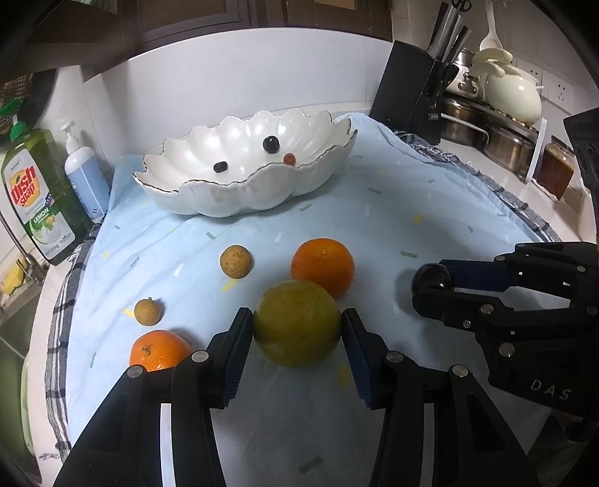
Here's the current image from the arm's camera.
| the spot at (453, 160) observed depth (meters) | 0.340 |
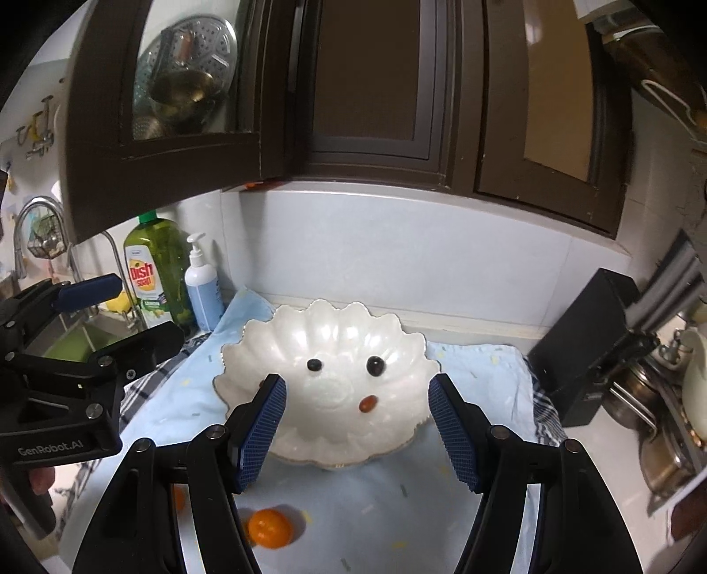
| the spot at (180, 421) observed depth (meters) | 0.290 |
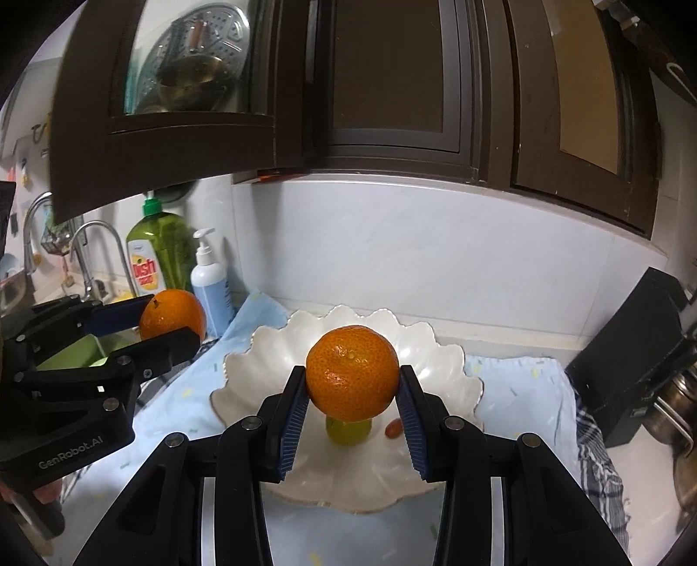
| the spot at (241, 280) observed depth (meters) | 0.434 |
